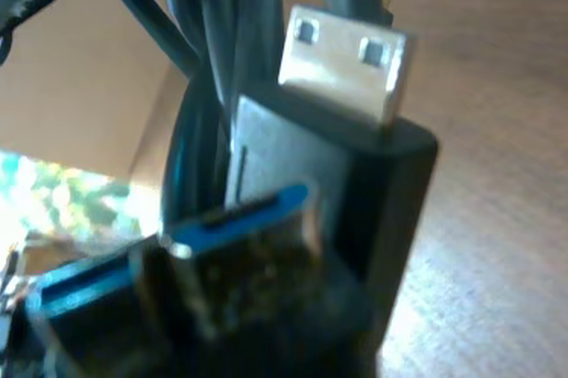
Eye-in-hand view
**Depth estimate for the silver USB plug, please. Give it in cm.**
9.1 cm

**What would you say the width of the silver USB plug is, in cm?**
1.7 cm

